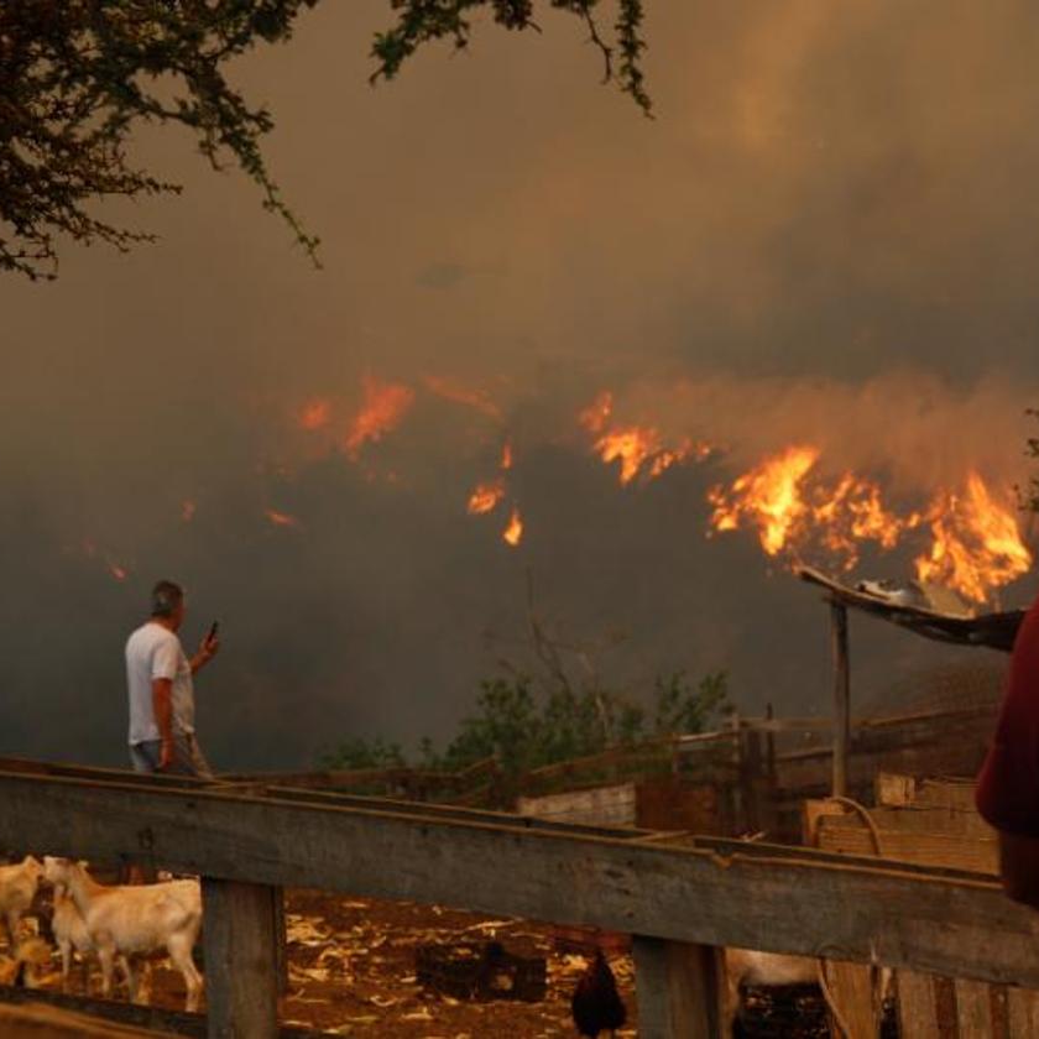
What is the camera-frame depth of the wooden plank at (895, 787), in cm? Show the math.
Opposite edges: (874, 789), (916, 789)
Physical size parallel to the image plane ≈ 27.9 cm
Apparent size = 916 - 874 = 42 px
Focal length ≈ 1750 px
Depth = focal length · physical size / apparent size = 1750 · 27.9 / 42 = 1162.5 cm
